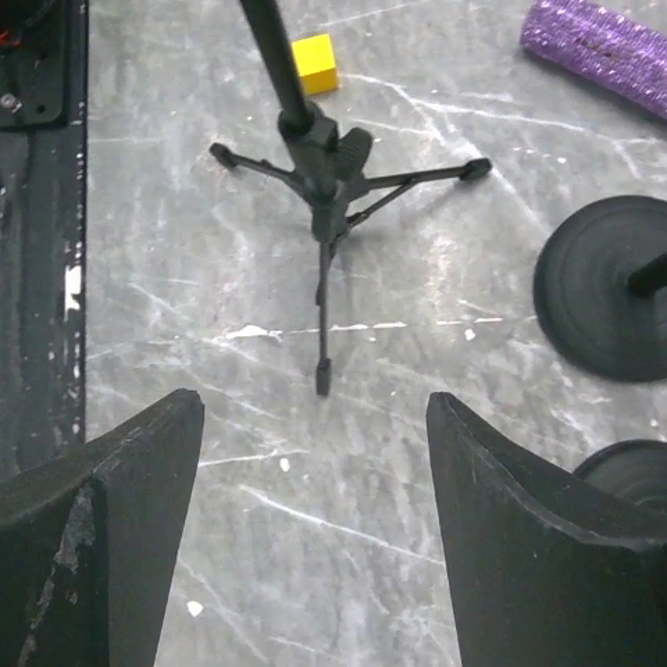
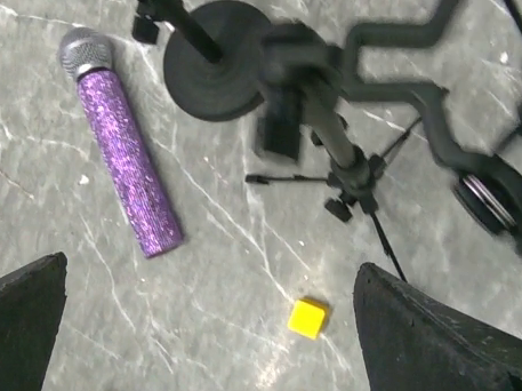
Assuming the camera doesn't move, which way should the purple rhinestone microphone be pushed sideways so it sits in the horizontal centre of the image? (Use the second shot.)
right
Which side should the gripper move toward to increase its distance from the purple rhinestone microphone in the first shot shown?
left
